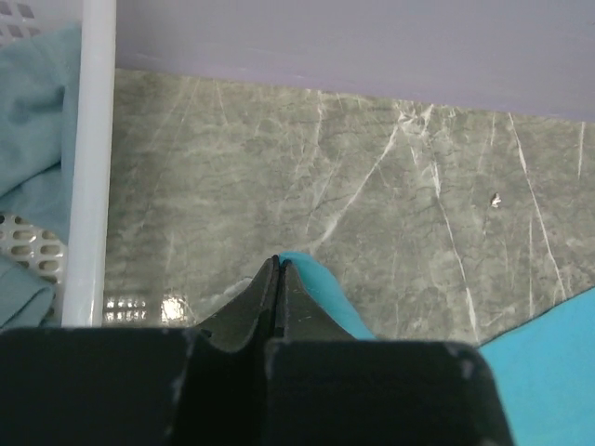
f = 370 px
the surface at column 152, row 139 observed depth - 26.3 centimeters
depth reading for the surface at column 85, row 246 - 14.1 centimeters
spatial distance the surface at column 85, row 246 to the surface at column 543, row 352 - 34.6 centimeters
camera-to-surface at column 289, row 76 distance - 29.5 centimeters
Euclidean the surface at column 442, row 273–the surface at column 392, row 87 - 16.4 centimeters
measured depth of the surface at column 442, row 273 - 29.6 centimeters
